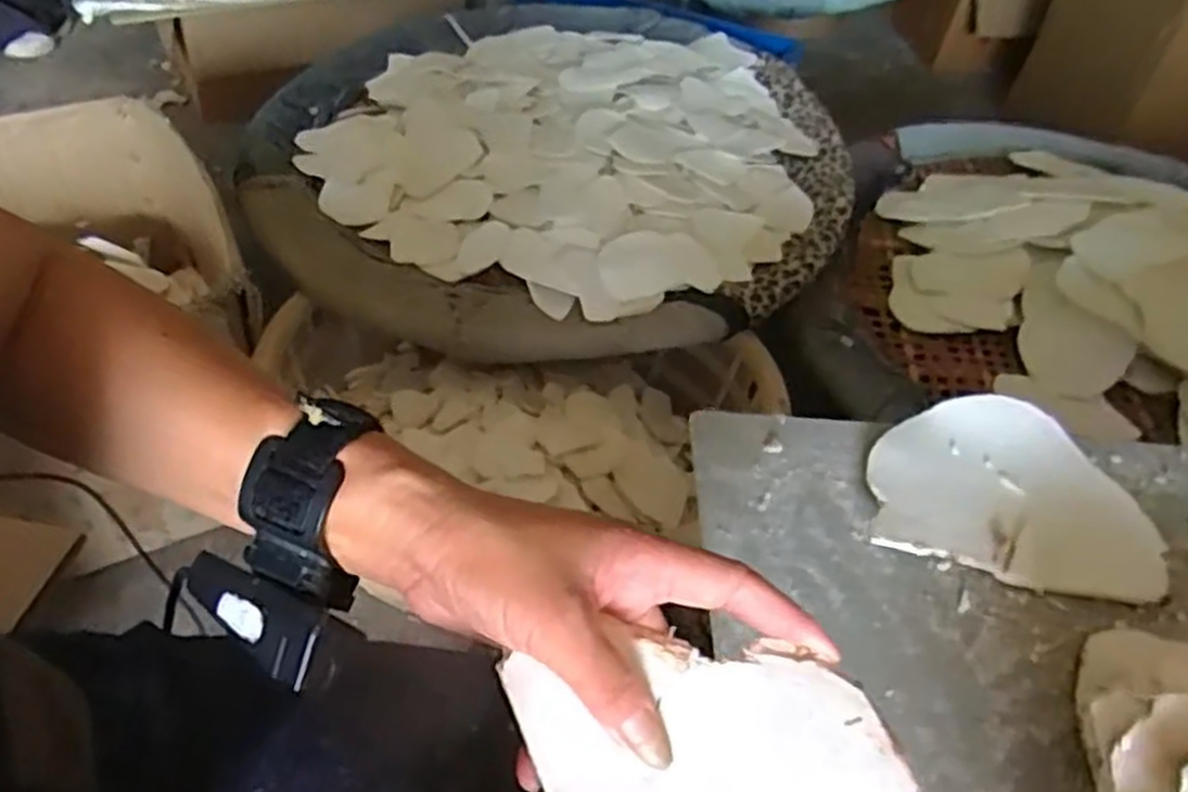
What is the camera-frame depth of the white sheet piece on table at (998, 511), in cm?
49.3
